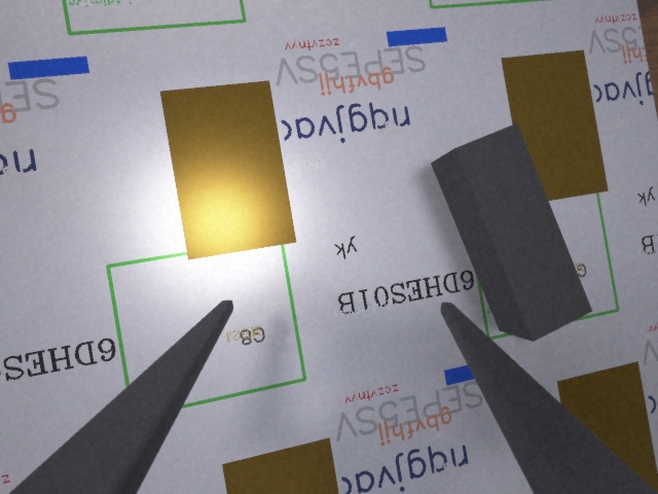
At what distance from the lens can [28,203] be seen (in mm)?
279

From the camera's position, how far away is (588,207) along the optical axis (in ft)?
1.14

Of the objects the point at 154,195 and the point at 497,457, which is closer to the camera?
the point at 154,195

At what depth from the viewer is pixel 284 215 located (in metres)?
0.31

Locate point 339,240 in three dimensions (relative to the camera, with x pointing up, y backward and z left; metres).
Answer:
(0.006, -0.313, -0.009)

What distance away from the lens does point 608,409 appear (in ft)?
1.13

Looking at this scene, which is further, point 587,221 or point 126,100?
point 587,221

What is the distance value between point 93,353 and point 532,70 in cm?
44.6

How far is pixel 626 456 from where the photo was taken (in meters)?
0.35

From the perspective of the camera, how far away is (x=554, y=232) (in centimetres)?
29.4

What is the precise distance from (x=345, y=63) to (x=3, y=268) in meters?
0.31

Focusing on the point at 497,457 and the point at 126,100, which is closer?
the point at 126,100

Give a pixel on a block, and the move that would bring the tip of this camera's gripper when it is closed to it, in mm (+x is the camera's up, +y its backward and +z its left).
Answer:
(511, 235), offset (36, -122, -138)

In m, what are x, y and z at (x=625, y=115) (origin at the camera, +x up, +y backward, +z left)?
(0.126, -0.358, -0.286)

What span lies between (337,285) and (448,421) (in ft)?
0.50

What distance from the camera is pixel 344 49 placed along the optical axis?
12.55 inches

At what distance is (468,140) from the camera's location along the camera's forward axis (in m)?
0.33

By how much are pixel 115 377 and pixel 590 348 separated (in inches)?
16.16
